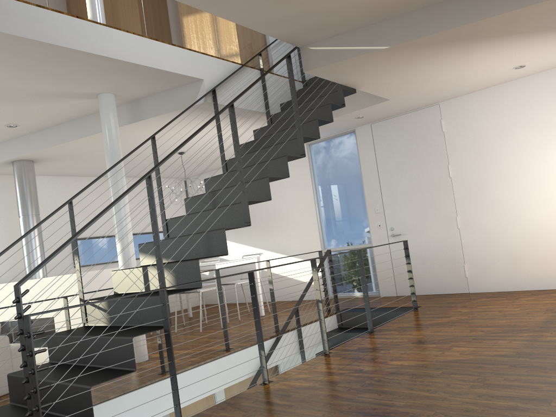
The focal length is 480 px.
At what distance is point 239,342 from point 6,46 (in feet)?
9.54

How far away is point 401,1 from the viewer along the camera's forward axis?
132 inches

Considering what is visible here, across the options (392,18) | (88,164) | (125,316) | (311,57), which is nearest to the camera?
(125,316)

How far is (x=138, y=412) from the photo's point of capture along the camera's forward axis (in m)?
3.37

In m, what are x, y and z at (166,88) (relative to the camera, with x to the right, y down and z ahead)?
(-1.02, -1.22, 4.40)

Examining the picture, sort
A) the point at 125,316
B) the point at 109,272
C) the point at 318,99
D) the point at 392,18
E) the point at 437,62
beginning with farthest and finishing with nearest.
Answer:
the point at 109,272, the point at 318,99, the point at 437,62, the point at 392,18, the point at 125,316

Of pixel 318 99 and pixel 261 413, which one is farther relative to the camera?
pixel 318 99

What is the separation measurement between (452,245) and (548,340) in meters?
2.52

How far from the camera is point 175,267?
2.91m

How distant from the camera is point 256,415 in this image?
246cm

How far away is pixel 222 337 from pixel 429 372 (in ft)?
8.35

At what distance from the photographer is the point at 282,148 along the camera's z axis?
390cm

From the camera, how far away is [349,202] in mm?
6437

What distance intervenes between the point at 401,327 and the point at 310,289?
277 centimetres

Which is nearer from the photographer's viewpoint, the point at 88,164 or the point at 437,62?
the point at 437,62

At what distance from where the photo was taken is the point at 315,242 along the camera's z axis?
674 centimetres

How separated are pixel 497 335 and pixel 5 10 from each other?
3919 millimetres

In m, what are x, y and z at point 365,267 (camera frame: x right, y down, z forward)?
(1.16, 0.62, 6.37)

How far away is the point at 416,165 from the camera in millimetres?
5751

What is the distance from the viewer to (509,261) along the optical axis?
5.16m

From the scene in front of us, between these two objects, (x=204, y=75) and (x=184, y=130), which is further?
(x=184, y=130)

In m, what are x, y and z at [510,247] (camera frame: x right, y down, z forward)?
(2.49, 0.29, 5.14)

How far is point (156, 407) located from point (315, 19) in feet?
9.90
